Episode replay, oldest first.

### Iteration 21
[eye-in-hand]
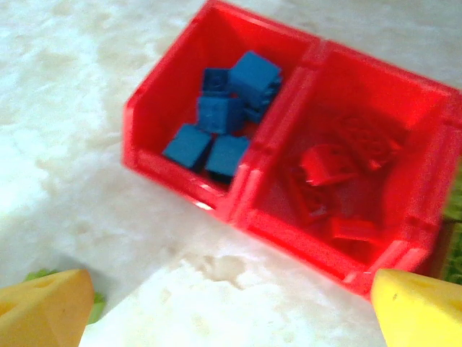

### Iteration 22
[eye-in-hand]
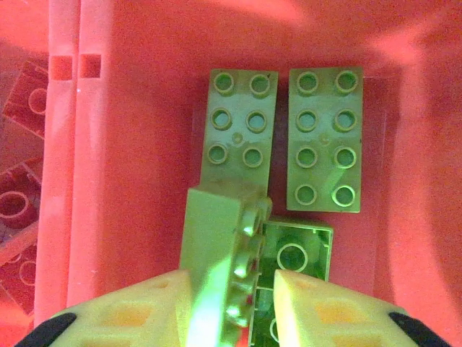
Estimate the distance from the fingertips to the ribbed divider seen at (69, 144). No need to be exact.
7 cm.
